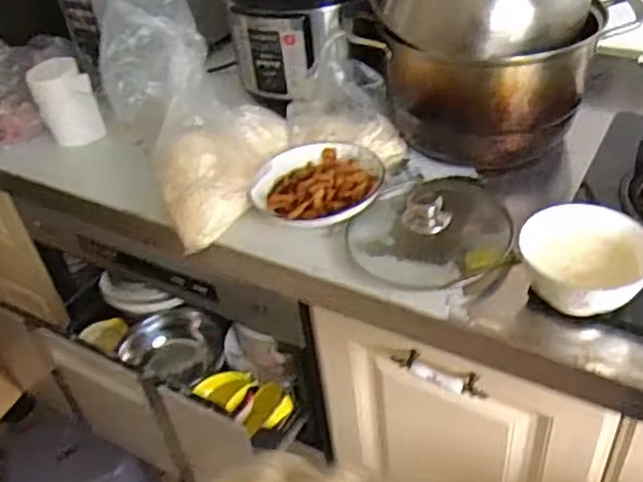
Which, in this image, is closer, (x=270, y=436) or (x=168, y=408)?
(x=168, y=408)

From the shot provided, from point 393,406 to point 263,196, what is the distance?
1.115ft

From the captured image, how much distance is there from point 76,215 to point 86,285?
10.49 inches

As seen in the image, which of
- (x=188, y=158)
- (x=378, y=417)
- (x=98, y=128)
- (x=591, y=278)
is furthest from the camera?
(x=98, y=128)

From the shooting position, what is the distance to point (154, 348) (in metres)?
1.153

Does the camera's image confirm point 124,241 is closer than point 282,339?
Yes

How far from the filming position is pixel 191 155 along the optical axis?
0.843 metres

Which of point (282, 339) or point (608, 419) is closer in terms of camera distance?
point (608, 419)

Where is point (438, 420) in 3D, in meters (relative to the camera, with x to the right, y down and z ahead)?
(0.159, 0.243, 0.903)

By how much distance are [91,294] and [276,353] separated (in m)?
0.413

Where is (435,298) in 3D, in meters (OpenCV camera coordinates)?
(0.125, 0.063, 0.732)

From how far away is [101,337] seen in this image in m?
1.188

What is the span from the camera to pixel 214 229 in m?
0.832

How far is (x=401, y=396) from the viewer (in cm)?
90.2

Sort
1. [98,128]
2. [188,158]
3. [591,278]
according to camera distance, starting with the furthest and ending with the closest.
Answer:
[98,128] > [188,158] > [591,278]

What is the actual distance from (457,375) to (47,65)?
728 mm

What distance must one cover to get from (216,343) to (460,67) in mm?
621

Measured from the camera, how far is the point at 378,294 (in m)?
0.745

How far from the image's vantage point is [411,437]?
0.941 metres

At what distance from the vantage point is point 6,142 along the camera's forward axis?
3.354 feet

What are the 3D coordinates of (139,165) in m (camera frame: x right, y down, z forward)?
(-0.275, -0.114, 1.005)

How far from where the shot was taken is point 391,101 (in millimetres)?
920

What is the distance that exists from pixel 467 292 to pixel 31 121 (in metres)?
0.699
